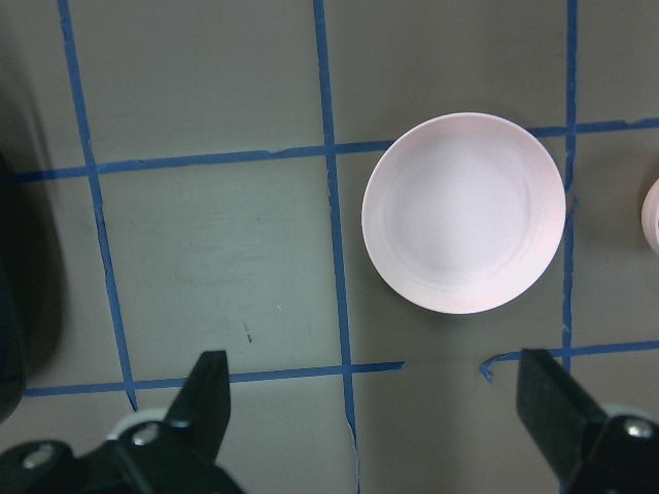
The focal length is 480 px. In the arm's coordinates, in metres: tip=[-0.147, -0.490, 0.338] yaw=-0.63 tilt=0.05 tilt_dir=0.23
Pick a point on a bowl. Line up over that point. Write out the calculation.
Bowl: pixel (463, 208)
Going straight down, the gripper lands at: (346, 226)
Offset right in the image: about 0.119 m
Offset up in the image: about 0.017 m
Image right, in the arm's axes = (cos(yaw), sin(yaw)) = (cos(-0.63), sin(-0.63)) = (0.808, -0.589)
Image up, in the arm's axes = (-sin(yaw), cos(yaw)) = (0.589, 0.808)
Move = offset right * image right + offset up * image up = 0.119 * (0.808, -0.589) + 0.017 * (0.589, 0.808) = (0.106, -0.056) m
New position = tip + move = (-0.147, -0.490) + (0.106, -0.056) = (-0.041, -0.546) m
Distance to move = sqrt(0.106^2 + (-0.056)^2) = 0.120 m
Lined up before moving (within 0.02 m)? 0.120 >= 0.02, so no
